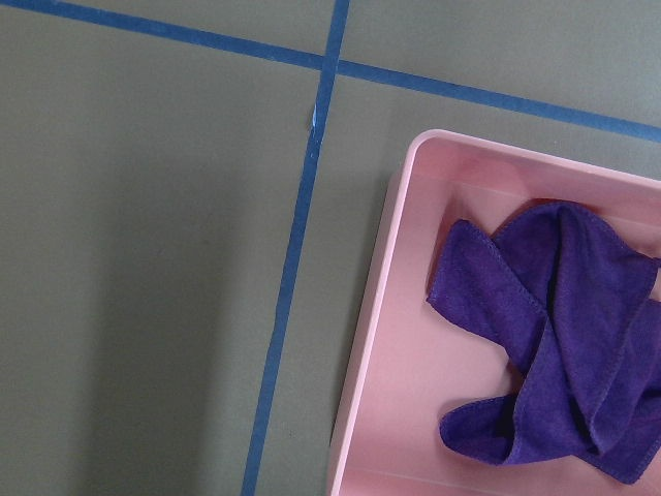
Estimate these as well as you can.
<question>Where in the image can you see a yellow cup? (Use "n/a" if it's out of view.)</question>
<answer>n/a</answer>
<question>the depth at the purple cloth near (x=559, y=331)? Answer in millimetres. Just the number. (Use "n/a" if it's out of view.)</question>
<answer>336</answer>
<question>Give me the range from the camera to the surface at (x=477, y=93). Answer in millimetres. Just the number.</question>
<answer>340</answer>
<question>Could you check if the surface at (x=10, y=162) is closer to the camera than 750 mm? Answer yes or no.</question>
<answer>Yes</answer>
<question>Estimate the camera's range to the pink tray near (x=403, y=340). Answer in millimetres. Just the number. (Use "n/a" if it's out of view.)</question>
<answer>350</answer>
